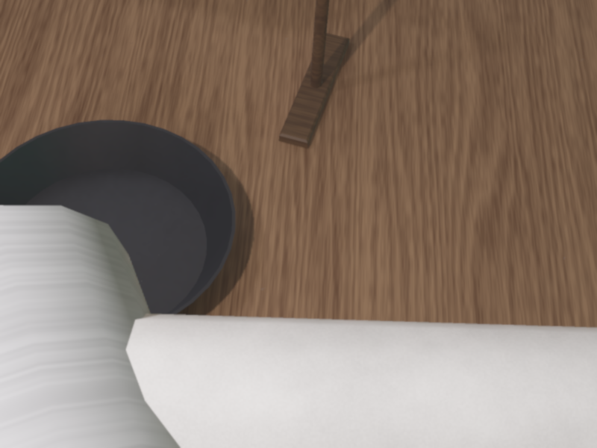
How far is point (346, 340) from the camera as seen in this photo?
33.5cm

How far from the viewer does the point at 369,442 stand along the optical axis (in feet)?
1.03

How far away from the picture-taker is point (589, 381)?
33.7 centimetres

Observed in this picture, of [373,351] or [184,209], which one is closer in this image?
[373,351]

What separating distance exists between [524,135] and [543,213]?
0.331 feet

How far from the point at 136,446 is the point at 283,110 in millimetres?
731

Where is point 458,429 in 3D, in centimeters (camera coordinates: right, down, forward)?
(5.4, 6.9, 32.0)

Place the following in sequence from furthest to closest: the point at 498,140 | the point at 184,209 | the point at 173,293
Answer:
the point at 498,140
the point at 184,209
the point at 173,293

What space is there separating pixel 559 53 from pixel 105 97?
0.50 meters

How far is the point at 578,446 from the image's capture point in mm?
327

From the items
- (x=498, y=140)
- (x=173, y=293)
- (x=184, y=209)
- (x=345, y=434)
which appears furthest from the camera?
(x=498, y=140)

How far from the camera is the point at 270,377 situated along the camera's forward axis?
1.039 ft

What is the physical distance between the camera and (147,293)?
0.85 meters

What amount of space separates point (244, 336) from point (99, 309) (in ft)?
0.16

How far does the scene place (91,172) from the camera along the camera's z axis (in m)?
0.93

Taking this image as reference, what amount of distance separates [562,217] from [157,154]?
396 millimetres

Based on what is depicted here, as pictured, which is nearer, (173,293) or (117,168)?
(173,293)

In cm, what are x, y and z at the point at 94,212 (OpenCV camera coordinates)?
(-19.2, -1.1, 90.0)

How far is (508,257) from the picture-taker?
0.90 m

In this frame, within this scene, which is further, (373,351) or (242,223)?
(242,223)

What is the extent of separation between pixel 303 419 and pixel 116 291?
0.259ft

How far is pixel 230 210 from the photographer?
86.0cm

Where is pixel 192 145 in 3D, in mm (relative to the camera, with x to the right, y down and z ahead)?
(-100, -74, 901)
